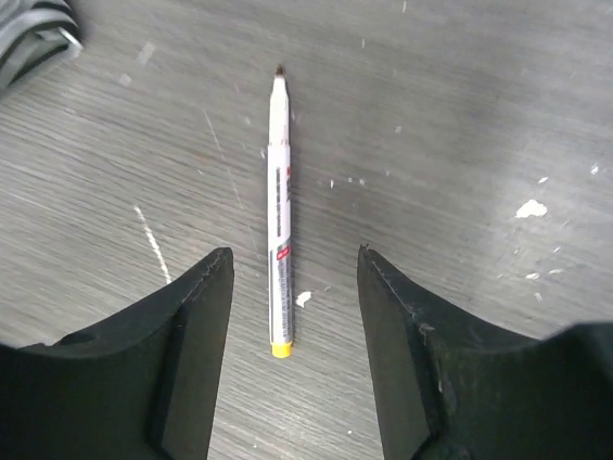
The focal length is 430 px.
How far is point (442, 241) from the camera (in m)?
0.184
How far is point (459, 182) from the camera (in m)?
0.178
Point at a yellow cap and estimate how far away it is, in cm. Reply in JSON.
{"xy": [280, 350], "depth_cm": 20.7}
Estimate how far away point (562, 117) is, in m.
0.165
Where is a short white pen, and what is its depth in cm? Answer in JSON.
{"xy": [278, 144], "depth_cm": 19.0}
